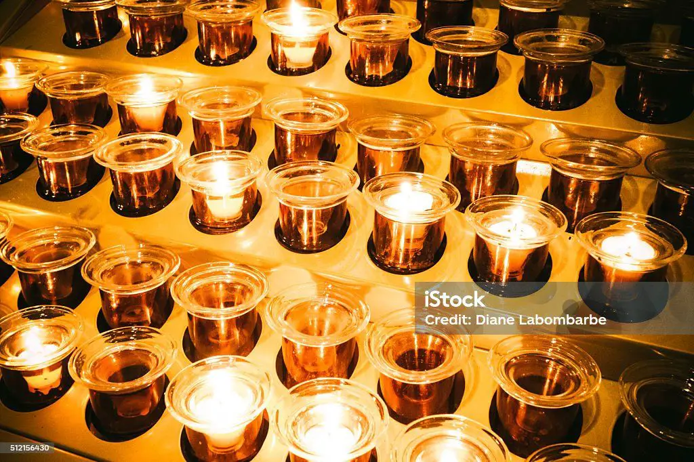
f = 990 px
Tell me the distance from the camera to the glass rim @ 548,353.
about 0.648 m
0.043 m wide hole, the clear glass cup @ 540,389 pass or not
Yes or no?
no
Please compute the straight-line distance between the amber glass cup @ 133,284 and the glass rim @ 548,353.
about 0.300 m
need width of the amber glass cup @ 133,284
about 0.071 m
